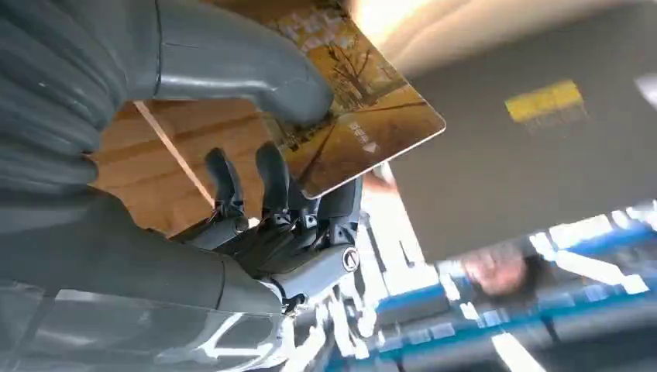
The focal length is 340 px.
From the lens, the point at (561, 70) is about 15 inches away.
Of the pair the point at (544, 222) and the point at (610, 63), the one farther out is the point at (610, 63).
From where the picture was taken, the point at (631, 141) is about 13 inches away.
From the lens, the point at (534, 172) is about 13 inches away.
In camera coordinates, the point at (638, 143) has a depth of 12 inches.
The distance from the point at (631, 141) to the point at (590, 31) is 6 inches.
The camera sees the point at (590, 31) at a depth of 15 inches.
